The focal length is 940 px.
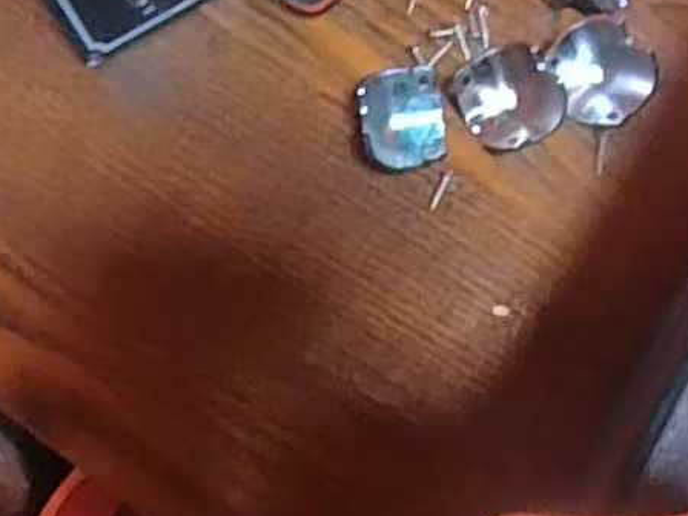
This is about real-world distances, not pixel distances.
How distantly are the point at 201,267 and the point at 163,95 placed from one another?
2.73 inches

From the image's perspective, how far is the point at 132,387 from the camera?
12.07 inches

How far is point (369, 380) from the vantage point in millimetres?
297

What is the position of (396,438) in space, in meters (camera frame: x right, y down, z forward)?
(0.016, 0.054, 0.290)

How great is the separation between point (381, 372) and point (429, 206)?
2.31 inches

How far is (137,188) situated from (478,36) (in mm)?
132

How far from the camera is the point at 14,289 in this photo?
1.040ft

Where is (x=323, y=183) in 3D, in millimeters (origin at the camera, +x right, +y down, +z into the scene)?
(-7, -26, 321)

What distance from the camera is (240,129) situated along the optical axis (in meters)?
0.33

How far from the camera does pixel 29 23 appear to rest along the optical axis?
0.35 m

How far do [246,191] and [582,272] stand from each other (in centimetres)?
11.6

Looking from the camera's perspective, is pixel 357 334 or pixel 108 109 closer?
pixel 357 334

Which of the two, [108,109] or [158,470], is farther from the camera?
[108,109]

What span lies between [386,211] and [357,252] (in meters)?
0.02

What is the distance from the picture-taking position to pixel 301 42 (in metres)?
0.34

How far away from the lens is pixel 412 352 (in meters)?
0.30

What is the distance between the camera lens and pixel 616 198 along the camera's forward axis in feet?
1.02

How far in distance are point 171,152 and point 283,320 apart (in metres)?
0.07

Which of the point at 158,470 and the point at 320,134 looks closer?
the point at 158,470

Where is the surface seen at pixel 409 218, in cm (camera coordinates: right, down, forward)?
(2.2, -1.3, 31.5)

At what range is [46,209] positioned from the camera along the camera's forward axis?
325 millimetres
